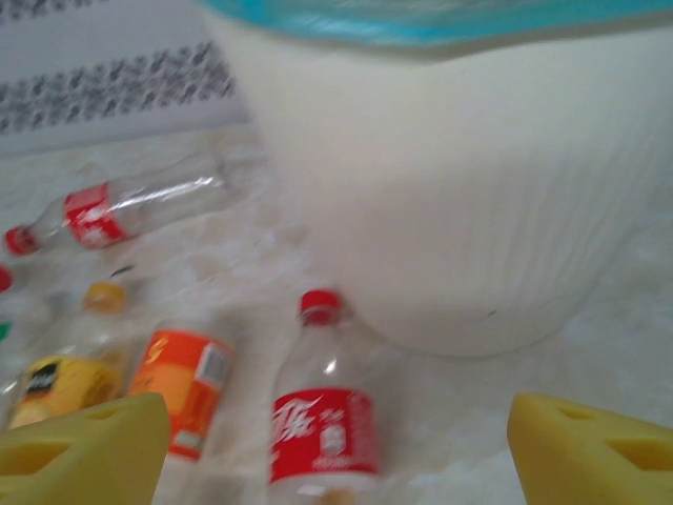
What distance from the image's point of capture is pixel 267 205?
1.448 ft

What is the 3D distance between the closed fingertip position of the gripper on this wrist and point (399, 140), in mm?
92

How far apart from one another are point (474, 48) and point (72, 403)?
313 mm

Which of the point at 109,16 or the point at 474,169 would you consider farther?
the point at 109,16

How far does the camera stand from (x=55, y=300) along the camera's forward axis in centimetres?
41.5

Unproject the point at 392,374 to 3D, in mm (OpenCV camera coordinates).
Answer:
(40, 84, 297)

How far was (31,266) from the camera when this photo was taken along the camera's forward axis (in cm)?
45.7

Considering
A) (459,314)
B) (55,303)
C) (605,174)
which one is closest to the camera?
(605,174)

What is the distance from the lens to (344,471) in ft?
0.698

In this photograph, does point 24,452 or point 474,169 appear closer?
point 24,452

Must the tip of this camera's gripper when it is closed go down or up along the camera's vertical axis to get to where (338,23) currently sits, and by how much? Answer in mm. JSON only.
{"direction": "up", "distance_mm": 97}

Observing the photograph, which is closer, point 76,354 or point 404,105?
point 404,105

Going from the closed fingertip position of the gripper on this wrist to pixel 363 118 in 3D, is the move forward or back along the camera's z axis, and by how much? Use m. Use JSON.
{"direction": "forward", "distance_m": 0.045}

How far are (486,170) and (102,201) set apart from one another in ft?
1.265

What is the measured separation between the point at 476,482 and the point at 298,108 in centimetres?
23.1

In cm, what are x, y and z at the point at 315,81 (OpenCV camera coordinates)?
(-0.7, -5.7, 13.4)

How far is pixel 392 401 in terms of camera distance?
11.19 inches

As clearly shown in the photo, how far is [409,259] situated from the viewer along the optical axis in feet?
0.667

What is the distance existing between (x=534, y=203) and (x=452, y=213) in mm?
32

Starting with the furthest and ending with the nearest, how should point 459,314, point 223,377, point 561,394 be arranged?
point 223,377 > point 561,394 > point 459,314

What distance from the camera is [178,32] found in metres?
0.484

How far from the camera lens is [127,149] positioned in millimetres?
577

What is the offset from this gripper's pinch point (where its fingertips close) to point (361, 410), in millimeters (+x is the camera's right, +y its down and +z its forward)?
(14, 54, 146)

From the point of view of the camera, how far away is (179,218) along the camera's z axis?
0.450 metres

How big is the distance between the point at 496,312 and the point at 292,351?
0.433 feet

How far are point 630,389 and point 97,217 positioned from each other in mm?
465

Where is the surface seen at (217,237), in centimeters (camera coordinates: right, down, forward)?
(-12.3, -2.0, 42.6)
